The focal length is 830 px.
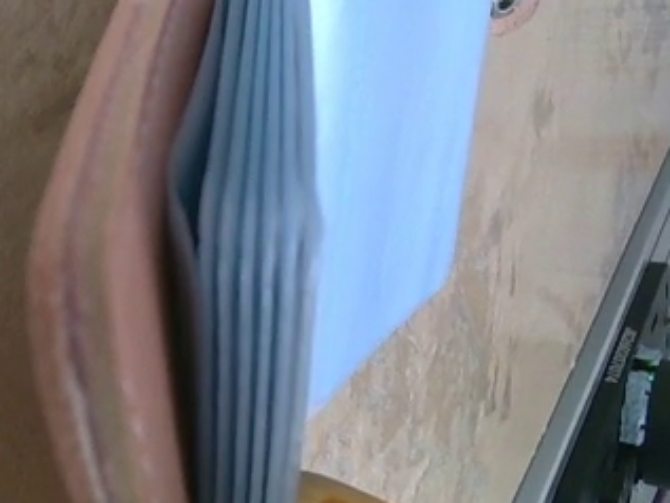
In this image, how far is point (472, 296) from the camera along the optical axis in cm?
25.4

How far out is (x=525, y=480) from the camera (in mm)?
327

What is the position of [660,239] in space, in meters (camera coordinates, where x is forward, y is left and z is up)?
(0.516, -0.189, 0.008)

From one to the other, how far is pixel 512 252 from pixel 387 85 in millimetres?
158

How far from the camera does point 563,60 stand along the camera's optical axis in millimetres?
317

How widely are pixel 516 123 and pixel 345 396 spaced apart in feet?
0.413

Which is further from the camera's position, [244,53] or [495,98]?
[495,98]

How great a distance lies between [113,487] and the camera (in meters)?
0.051

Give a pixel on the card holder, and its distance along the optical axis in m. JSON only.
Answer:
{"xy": [157, 307], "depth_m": 0.056}

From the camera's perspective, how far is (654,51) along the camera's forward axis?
1.512 ft

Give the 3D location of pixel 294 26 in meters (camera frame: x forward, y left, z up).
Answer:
(0.066, 0.003, 0.018)

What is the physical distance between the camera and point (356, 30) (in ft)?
0.397

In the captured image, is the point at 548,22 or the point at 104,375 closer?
the point at 104,375

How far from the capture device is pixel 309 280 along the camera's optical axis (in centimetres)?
5.5

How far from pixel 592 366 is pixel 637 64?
0.498ft

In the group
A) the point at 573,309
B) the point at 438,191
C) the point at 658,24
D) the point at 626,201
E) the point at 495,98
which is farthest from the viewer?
the point at 658,24

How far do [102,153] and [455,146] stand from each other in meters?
0.121

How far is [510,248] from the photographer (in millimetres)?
282
